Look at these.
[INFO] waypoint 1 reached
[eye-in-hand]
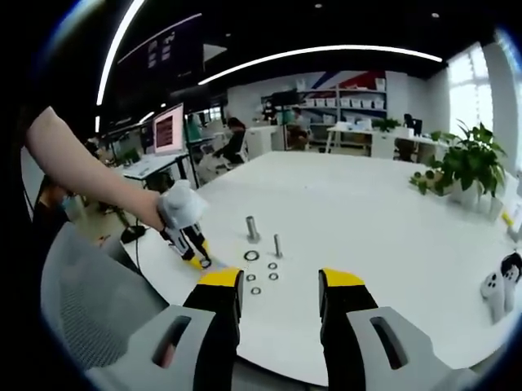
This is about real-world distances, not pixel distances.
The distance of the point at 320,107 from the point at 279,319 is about 5.8 m.
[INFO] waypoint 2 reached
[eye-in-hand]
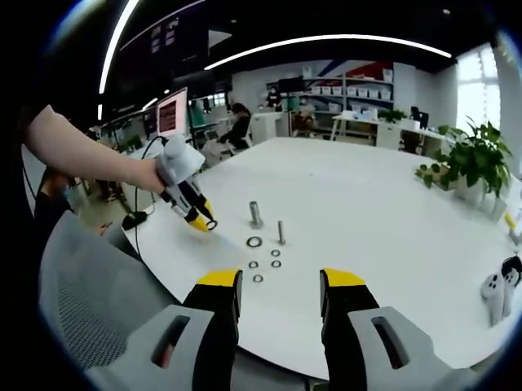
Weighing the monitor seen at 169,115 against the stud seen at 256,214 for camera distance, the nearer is the stud.
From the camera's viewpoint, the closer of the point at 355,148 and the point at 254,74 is the point at 355,148.
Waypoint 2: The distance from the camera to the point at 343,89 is 4.3 m.
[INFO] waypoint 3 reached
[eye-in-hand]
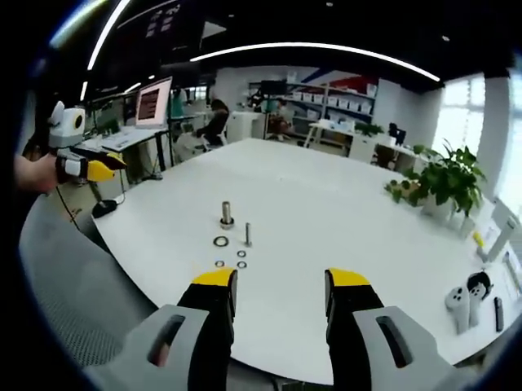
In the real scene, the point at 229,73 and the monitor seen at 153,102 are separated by 6.3 m, point to point.
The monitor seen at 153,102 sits 0.6 m from the camera.
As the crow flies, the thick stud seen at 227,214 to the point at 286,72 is 6.0 m.
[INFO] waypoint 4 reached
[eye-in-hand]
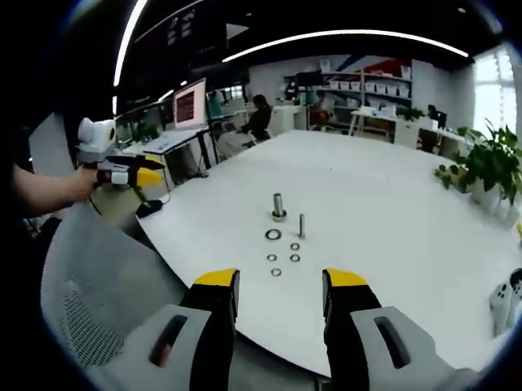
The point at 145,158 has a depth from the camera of 0.3 m.
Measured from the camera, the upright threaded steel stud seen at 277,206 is 0.4 m away.
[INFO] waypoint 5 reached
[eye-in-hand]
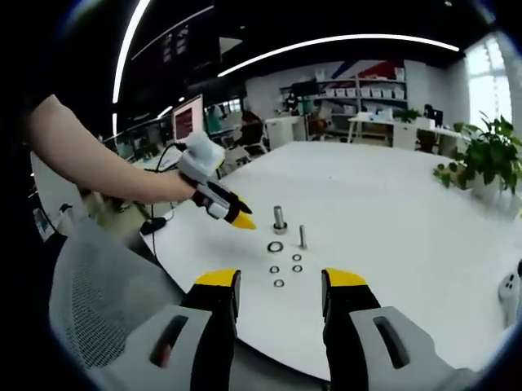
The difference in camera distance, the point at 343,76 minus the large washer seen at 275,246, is 3.8 m.
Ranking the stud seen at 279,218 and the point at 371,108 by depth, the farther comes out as the point at 371,108.
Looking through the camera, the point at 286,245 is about 0.4 m away.
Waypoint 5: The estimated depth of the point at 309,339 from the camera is 0.2 m.
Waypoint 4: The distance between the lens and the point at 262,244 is 0.3 m.
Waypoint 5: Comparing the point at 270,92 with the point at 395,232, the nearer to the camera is the point at 395,232.
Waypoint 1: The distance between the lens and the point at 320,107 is 4.9 m.
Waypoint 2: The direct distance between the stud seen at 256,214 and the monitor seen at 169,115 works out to 0.8 m.
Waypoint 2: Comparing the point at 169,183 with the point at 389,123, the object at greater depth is the point at 389,123.
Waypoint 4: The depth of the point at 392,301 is 0.2 m.
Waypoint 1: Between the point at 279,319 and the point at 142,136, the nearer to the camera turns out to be the point at 279,319.
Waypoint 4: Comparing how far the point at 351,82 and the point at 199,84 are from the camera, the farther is the point at 351,82.
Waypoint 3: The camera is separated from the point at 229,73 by 5.2 m.
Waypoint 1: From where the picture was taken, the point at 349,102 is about 4.4 m away.
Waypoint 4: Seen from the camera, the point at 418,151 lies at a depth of 0.8 m.
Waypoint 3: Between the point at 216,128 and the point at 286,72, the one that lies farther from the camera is the point at 286,72.
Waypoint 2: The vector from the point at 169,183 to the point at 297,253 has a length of 0.3 m.
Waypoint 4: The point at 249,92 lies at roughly 6.1 m from the camera.
